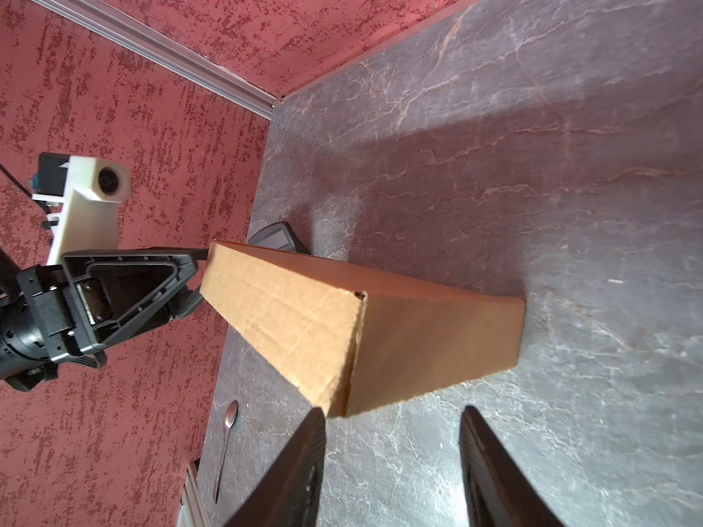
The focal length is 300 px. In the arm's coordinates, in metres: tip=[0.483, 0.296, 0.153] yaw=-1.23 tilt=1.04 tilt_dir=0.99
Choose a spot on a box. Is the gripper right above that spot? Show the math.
Box: pixel (373, 337)
Where the gripper would land: (540, 387)
Offset right in the picture ≈ -0.002 m
Offset up in the picture ≈ 0.025 m
Picture right, in the arm's axes = (cos(yaw), sin(yaw)) = (cos(-1.23), sin(-1.23)) = (0.334, -0.942)
Picture up, in the arm's axes = (-sin(yaw), cos(yaw)) = (0.942, 0.334)
Move = offset right × picture right + offset up × picture up = -0.002 × (0.334, -0.942) + 0.025 × (0.942, 0.334) = (0.023, 0.010) m
Goal = tip + move = (0.483, 0.296) + (0.023, 0.010) = (0.506, 0.306) m
Length of the move = √(0.023² + 0.010²) = 0.025 m
Lined up (within 0.02 m)? 0.025 ≥ 0.02, so no
